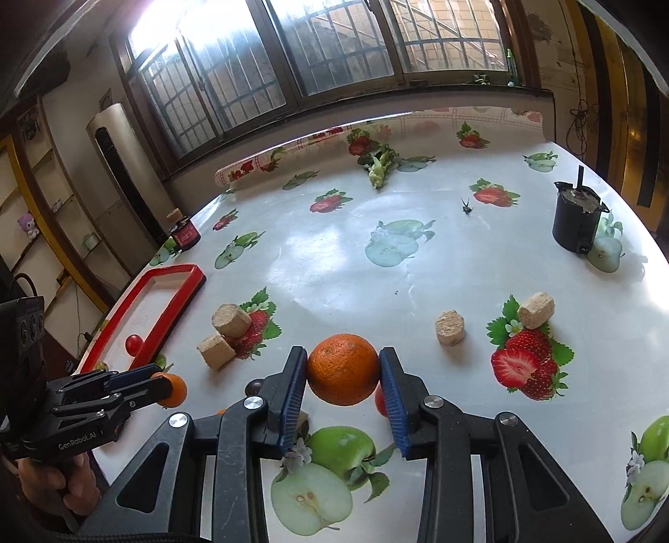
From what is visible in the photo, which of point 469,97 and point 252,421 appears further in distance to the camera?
point 469,97

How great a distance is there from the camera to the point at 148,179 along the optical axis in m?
1.48

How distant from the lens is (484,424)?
2.55 inches

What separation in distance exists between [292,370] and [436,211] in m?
0.30

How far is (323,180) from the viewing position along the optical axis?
0.52 m

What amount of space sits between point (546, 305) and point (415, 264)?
0.457 feet

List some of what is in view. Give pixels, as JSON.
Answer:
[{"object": "black pot", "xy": [578, 224]}]

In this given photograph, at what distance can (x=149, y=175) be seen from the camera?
1.48 meters

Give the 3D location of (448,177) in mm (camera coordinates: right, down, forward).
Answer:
(180, -186, 377)

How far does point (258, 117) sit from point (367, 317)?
1.69 metres

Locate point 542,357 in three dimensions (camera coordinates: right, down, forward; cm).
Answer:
(15.4, 5.3, 14.7)

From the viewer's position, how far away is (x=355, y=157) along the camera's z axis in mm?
555

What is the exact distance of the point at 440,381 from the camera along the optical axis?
0.17 m

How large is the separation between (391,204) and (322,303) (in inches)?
7.68

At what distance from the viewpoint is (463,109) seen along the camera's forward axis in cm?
42.9

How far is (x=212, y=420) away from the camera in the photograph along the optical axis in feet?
0.22

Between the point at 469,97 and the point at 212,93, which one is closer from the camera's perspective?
the point at 469,97

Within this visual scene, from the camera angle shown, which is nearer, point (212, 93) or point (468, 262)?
point (468, 262)
